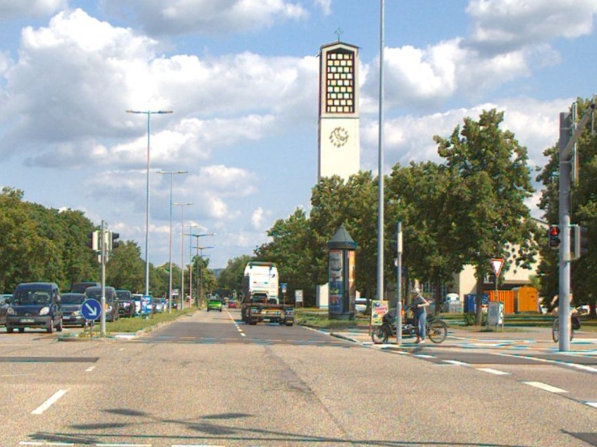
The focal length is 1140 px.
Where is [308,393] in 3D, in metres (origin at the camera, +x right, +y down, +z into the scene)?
(0.13, 2.19, 15.34)

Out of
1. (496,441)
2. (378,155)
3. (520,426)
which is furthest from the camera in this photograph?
(378,155)

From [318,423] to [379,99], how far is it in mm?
30525

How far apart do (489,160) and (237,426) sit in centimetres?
4431

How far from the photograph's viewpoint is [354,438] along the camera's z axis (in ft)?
36.8

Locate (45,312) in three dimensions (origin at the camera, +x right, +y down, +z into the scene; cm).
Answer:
(-884, 298, 3923)

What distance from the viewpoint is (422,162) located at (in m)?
67.4

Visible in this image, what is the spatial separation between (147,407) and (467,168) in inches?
1727

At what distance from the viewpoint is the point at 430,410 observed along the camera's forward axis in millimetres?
13524

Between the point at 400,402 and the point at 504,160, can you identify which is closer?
the point at 400,402

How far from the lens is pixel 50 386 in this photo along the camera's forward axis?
15.3m

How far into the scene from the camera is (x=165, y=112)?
190 ft

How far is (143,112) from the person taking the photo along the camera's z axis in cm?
5777

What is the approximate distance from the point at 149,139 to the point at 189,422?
4686 cm

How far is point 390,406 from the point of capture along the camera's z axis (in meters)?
14.1

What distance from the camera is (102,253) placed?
116 feet

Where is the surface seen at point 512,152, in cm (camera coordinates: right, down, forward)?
(1014, -321, 5523)

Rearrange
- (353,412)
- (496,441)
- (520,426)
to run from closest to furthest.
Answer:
1. (496,441)
2. (520,426)
3. (353,412)

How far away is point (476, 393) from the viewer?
15398mm

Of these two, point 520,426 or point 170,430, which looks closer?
point 170,430

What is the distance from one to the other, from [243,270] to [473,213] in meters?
27.9

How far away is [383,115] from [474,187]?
1381 cm
